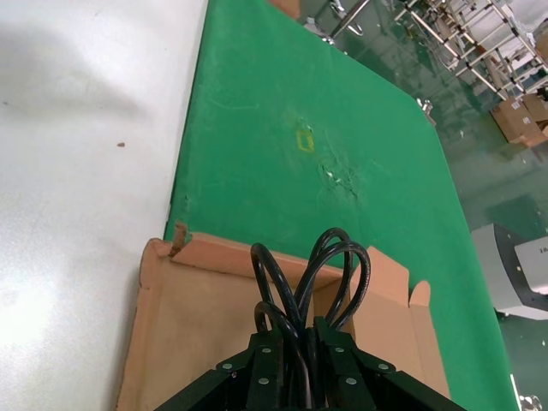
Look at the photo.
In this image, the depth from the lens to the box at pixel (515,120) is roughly 4.25 metres.
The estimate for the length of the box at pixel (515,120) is 0.57 metres.
